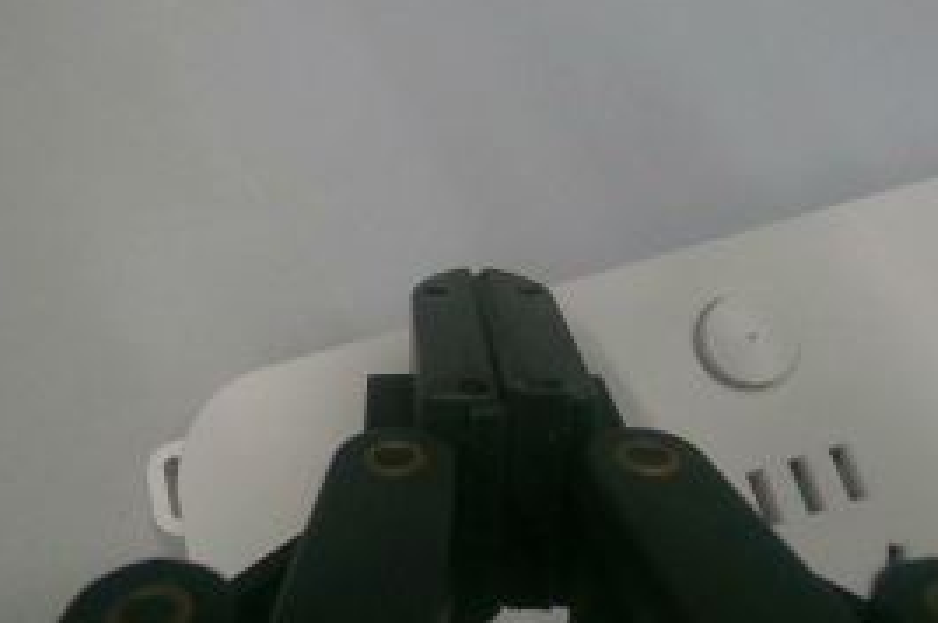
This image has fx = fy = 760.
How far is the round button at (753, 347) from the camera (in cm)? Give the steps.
Real size ≈ 1.4 cm
Edge pixels: (702, 322), (790, 366)
Size in pixels = √((790 − 702)² + (366 − 322)²) = 98 px
Depth = focal length × real size ÷ size in pixels = 760 × 1.4 ÷ 98 = 10.9 cm
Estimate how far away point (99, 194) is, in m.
0.161
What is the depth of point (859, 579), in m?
0.102
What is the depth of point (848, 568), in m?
0.103
